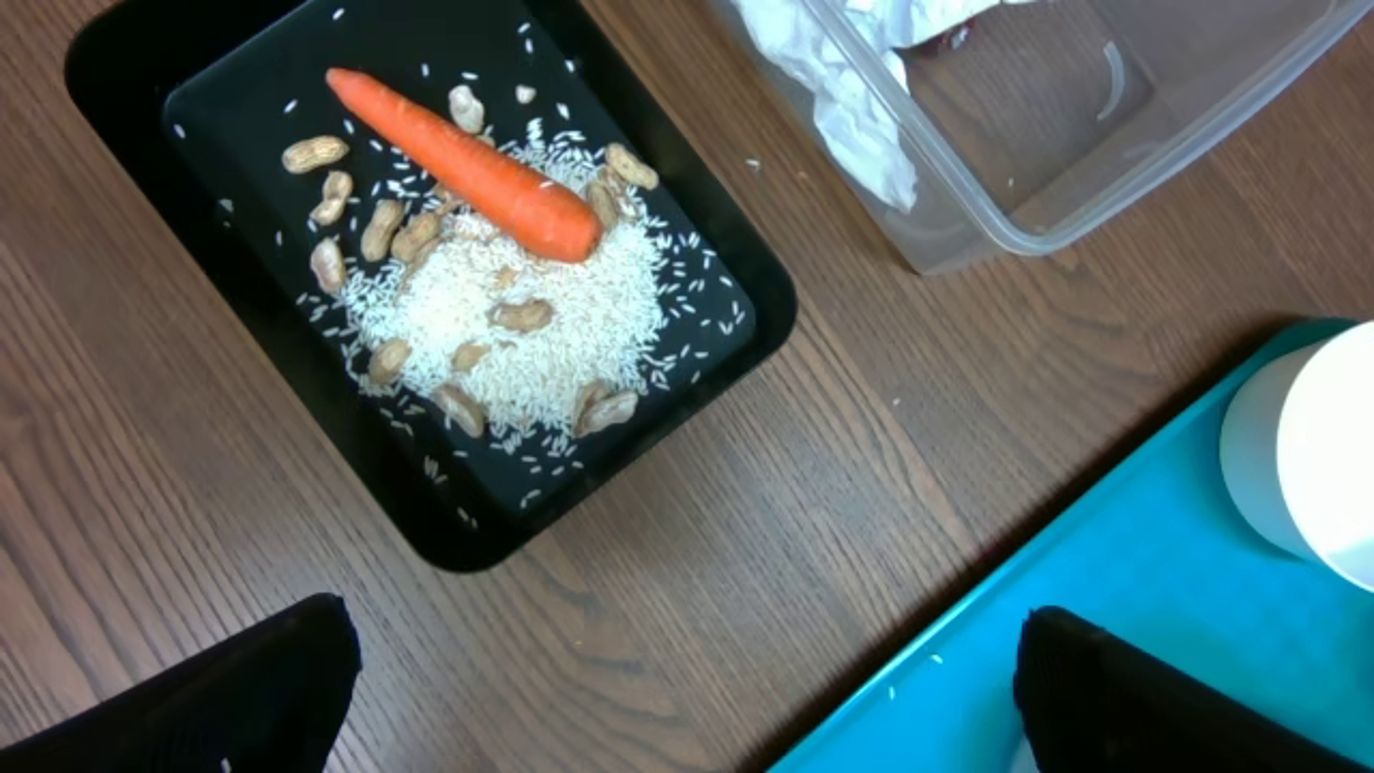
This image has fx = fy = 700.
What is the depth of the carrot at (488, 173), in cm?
30.4
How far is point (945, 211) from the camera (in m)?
0.270
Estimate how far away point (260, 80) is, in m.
0.313
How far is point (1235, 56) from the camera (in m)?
0.296
